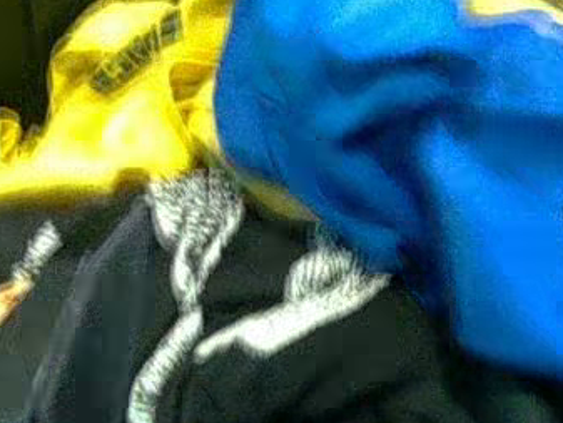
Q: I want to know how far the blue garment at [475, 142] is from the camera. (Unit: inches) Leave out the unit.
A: 7.4
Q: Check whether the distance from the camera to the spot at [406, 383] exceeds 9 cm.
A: yes
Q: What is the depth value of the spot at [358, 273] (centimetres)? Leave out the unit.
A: 22.0
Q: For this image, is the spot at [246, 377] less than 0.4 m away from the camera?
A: yes
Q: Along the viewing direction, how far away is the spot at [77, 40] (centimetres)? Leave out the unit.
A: 32.5
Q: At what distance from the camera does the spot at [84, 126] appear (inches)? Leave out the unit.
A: 12.4
